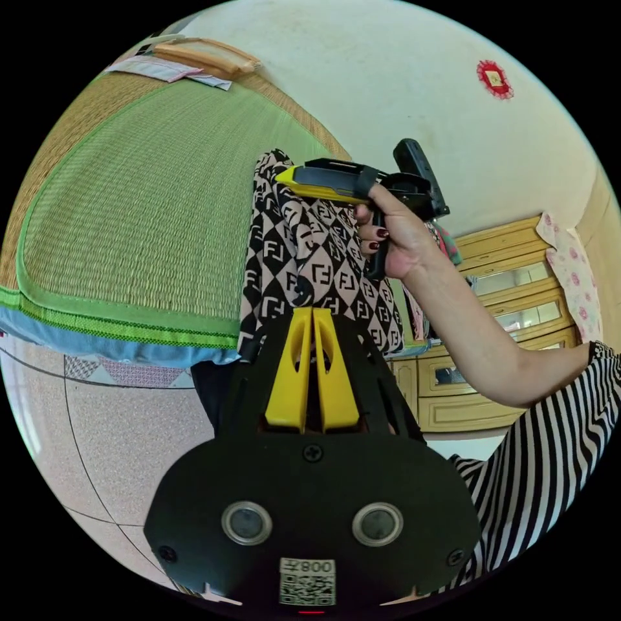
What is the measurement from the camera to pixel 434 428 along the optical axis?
1.75 m

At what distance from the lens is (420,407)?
189.7 centimetres

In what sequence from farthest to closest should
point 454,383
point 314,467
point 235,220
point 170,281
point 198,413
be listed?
1. point 454,383
2. point 198,413
3. point 235,220
4. point 170,281
5. point 314,467

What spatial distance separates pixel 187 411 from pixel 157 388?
0.19m

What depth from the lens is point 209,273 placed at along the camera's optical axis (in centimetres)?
22.7

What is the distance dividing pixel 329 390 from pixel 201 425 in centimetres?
104.8

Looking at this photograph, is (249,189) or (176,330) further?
(249,189)

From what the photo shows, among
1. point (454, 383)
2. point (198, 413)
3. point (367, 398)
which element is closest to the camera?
point (367, 398)

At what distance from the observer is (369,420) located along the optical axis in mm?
61

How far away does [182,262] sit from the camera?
0.653ft

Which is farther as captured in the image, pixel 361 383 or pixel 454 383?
pixel 454 383

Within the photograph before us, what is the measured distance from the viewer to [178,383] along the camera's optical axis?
71.5 cm

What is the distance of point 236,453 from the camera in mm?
45

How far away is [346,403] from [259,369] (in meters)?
0.04

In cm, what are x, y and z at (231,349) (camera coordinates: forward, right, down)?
(24.2, -11.5, 4.6)

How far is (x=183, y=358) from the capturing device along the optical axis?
222 mm

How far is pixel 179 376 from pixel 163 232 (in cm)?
81.5

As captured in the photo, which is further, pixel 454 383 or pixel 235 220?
pixel 454 383

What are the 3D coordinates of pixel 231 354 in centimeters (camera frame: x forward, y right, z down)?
(25.6, -12.2, 5.7)

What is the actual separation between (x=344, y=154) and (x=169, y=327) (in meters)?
1.34

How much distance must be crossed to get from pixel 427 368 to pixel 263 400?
2424 mm

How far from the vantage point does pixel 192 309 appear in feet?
0.66

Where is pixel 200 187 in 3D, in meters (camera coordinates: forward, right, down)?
(0.229, -0.193, -0.221)
